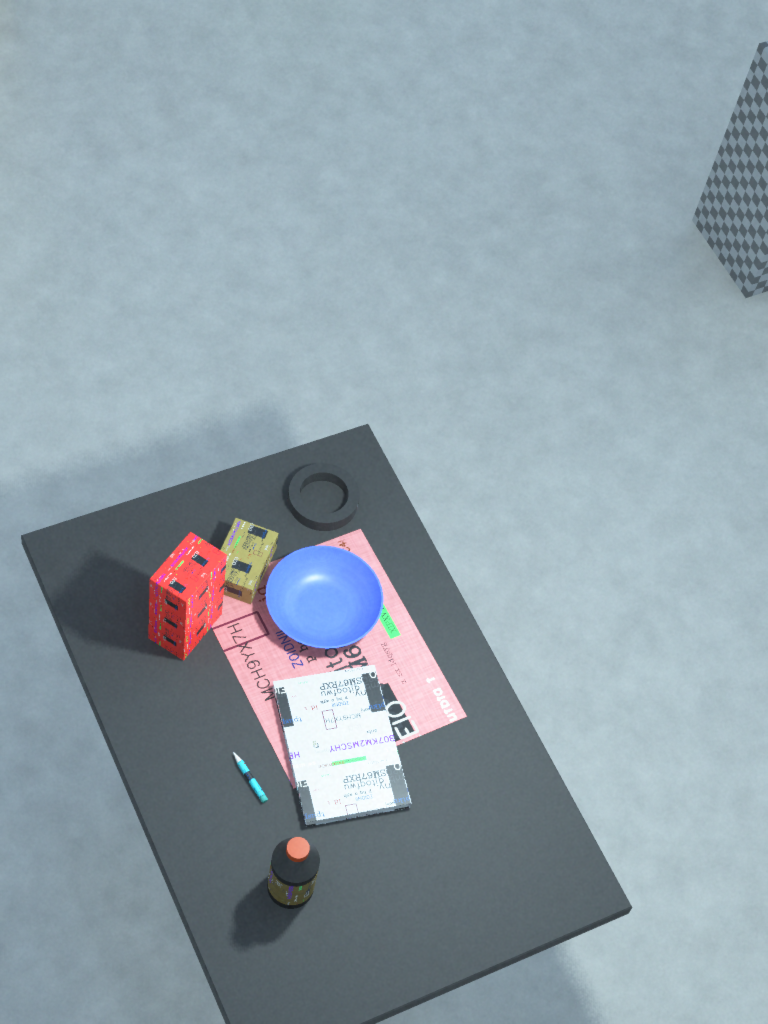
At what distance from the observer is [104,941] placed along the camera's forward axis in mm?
3172

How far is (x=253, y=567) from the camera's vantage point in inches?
110.48

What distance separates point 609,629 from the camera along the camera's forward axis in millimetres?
3610

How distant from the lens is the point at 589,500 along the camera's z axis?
3765 mm

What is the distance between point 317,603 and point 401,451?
0.987m

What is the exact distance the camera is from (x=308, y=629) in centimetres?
280.7

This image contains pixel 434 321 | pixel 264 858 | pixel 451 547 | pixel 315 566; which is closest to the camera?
pixel 264 858

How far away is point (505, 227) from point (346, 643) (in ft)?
5.322

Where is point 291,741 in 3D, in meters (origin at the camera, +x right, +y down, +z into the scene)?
(-0.132, 0.328, 2.692)

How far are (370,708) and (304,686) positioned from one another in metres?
0.101

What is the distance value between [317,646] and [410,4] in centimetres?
222.0

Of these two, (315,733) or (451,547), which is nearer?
(315,733)

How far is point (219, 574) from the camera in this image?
2684 mm

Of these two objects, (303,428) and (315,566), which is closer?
(315,566)

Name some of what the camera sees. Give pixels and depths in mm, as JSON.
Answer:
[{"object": "bottle", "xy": [293, 872], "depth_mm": 2490}, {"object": "bowl", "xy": [324, 596], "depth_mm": 2841}]

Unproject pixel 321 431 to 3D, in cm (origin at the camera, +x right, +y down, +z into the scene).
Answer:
(-12.5, -16.2, 378.0)

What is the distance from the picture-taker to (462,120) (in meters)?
4.283

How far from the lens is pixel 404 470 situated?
12.311ft
